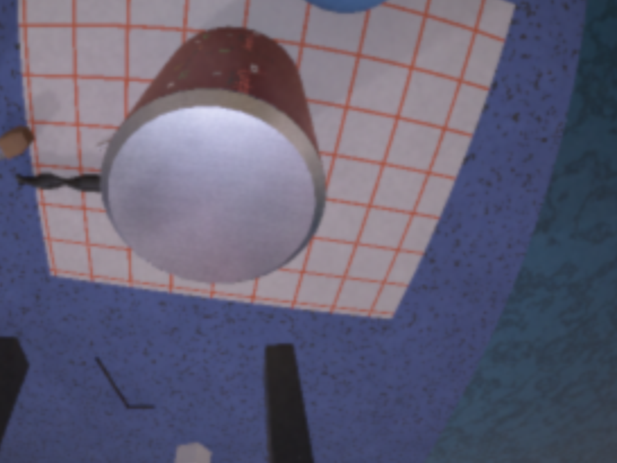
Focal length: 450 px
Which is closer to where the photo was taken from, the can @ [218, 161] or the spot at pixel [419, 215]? the can @ [218, 161]
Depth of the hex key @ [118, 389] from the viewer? about 378 millimetres
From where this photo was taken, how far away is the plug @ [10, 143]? about 211 millimetres
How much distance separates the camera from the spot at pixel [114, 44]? about 202 millimetres
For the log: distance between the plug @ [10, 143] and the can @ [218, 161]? about 166 millimetres
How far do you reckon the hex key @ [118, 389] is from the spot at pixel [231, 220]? about 320 millimetres
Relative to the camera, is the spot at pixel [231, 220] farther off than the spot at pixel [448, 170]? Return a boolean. false
